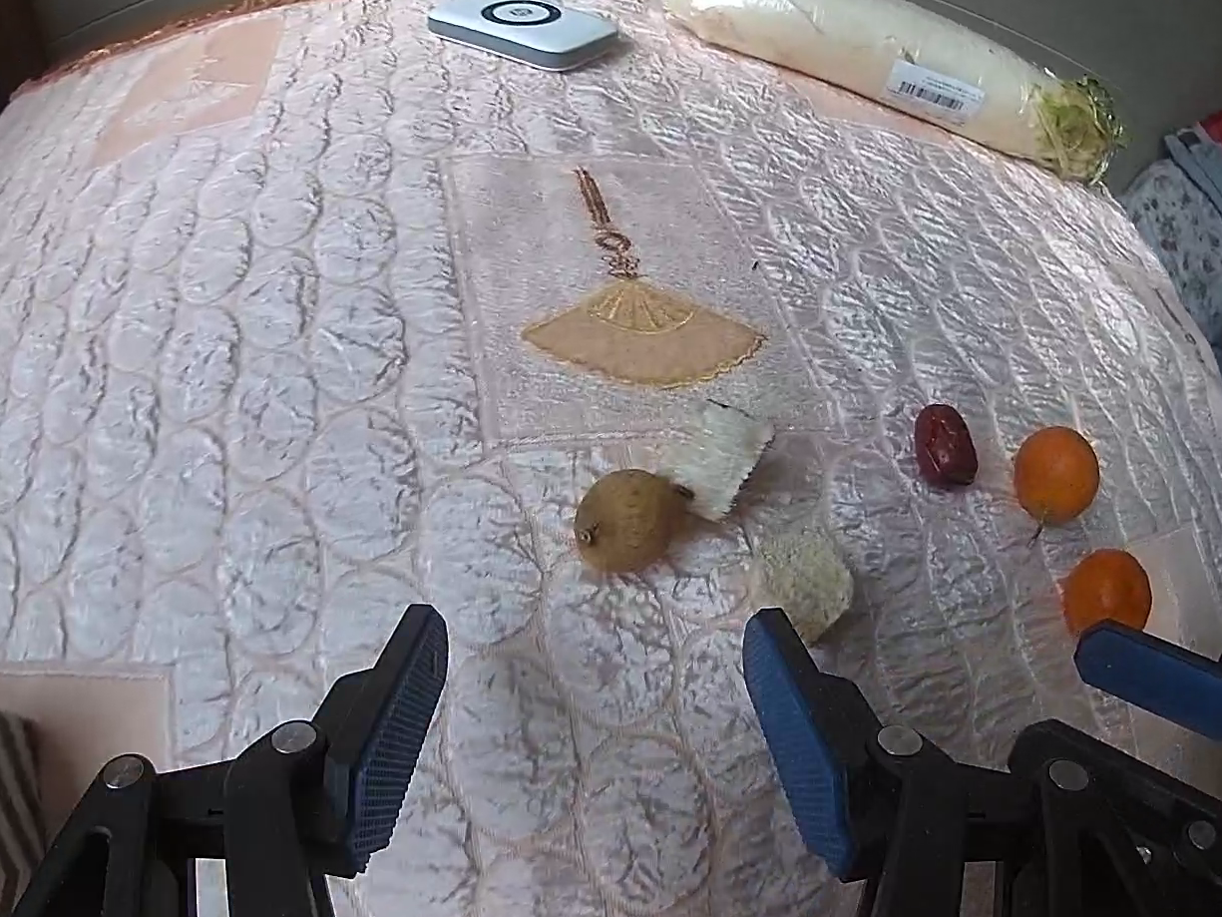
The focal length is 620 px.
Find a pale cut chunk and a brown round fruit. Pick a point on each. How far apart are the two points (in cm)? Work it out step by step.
Pale cut chunk: pixel (731, 462), depth ≈ 14.4 cm
Brown round fruit: pixel (626, 522), depth ≈ 13.9 cm
Gap across the image ≈ 2.9 cm
Depth gap = 14.4 - 13.9 = 0.5 cm
Straight-line distance = √(gap across the image² + depth gap²) = √(2.9² + 0.5²) = 2.9 cm
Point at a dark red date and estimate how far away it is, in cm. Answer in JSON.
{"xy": [946, 444], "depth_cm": 16.7}
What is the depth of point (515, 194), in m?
0.212
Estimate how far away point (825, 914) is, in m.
0.118
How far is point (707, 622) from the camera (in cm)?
15.0
